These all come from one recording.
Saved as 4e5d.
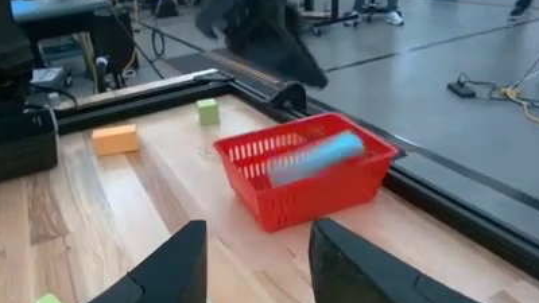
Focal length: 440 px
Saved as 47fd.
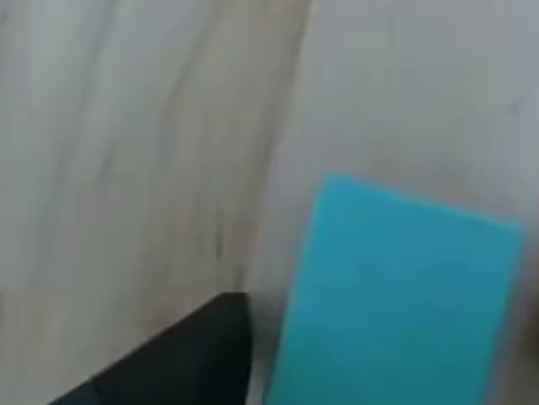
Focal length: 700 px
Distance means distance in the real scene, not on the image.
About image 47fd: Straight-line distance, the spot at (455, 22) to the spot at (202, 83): 0.1 feet.
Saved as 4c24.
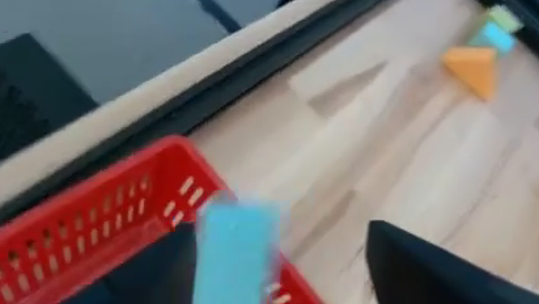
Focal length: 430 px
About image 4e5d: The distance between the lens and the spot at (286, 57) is 1.2 feet.
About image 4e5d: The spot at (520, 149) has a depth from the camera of 7.6 feet.
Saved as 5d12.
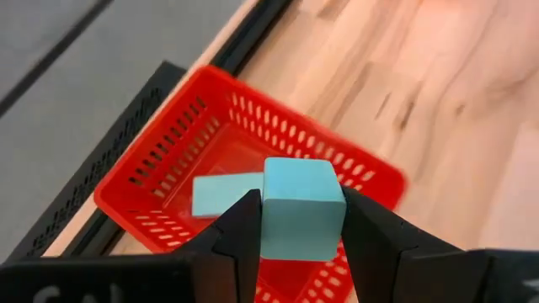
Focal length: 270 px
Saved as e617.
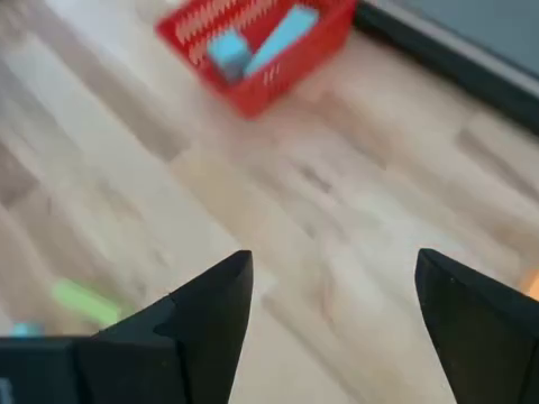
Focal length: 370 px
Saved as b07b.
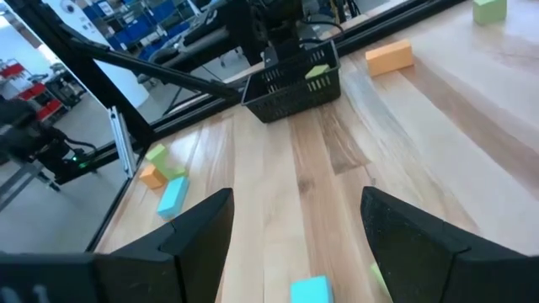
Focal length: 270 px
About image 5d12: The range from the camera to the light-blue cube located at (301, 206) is 0.3 feet.
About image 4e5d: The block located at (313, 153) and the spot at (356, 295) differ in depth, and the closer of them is the spot at (356, 295).
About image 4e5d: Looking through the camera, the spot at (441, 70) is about 11.3 feet away.
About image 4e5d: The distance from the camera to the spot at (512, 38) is 13.2 feet.
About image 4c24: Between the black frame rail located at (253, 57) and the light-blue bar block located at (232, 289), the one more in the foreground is the light-blue bar block.
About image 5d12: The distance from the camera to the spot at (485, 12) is 0.8 feet.
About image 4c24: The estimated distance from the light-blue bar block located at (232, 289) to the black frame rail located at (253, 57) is 0.6 feet.
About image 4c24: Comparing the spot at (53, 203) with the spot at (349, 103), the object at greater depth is the spot at (349, 103).
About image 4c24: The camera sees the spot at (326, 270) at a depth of 0.8 feet.
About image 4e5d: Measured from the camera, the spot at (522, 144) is 7.7 feet away.
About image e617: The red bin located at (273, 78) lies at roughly 1.0 feet from the camera.
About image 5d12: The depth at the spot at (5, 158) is 3.9 feet.
